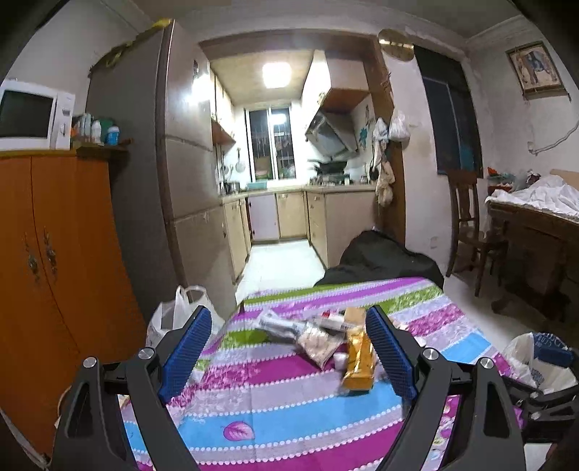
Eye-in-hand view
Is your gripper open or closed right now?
It's open.

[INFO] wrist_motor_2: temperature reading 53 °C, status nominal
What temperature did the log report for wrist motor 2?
The log reported 53 °C for wrist motor 2.

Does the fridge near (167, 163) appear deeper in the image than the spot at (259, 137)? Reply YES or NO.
NO

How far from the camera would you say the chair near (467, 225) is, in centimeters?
151

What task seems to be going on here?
You seem to be picking up or sorting the loose items piled on the floor mat.

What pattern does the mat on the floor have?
Colourful stripes.

